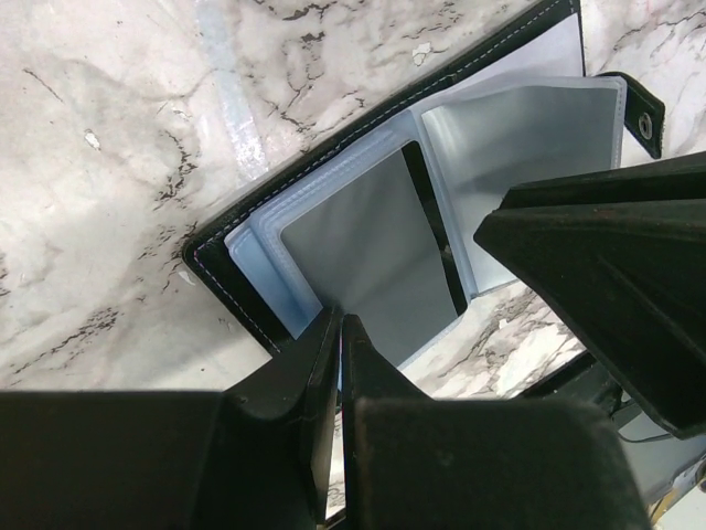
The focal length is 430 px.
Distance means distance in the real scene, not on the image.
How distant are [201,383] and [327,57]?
11.7cm

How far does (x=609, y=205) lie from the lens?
0.113m

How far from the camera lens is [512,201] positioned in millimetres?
149

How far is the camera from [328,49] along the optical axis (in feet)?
0.403

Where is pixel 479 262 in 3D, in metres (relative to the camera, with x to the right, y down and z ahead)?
(0.051, -0.003, 0.180)

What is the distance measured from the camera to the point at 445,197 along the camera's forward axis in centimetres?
15.6

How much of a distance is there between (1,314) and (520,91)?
173 millimetres

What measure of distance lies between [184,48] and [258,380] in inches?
3.27

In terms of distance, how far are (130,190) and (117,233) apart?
0.51 inches

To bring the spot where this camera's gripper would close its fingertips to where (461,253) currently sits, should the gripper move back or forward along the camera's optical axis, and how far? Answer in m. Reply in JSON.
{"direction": "forward", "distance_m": 0.022}

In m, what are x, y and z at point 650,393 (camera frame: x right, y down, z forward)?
(0.082, 0.034, 0.118)

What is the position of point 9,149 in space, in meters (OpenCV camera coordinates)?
(-0.080, -0.028, 0.099)

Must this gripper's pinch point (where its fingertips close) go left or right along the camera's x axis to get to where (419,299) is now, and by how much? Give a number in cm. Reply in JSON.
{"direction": "right", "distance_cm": 3.1}

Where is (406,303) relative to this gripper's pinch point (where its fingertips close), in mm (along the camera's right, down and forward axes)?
(26, -6, 17)

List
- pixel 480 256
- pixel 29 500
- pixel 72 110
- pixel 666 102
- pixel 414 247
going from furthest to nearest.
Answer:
1. pixel 666 102
2. pixel 480 256
3. pixel 414 247
4. pixel 72 110
5. pixel 29 500

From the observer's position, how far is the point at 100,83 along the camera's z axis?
10.1 cm

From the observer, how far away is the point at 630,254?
0.109 metres

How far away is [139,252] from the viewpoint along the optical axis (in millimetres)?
123

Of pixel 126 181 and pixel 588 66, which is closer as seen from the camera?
pixel 126 181

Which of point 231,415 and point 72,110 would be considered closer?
point 231,415

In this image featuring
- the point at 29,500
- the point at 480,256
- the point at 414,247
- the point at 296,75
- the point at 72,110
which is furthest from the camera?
the point at 480,256

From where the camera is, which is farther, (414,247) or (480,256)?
(480,256)

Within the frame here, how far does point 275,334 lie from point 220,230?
0.138ft

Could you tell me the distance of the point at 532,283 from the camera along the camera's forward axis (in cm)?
13.6

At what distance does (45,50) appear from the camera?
0.094 meters

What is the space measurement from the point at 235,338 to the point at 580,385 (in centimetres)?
27.7

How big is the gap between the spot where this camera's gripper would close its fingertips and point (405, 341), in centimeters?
3.8
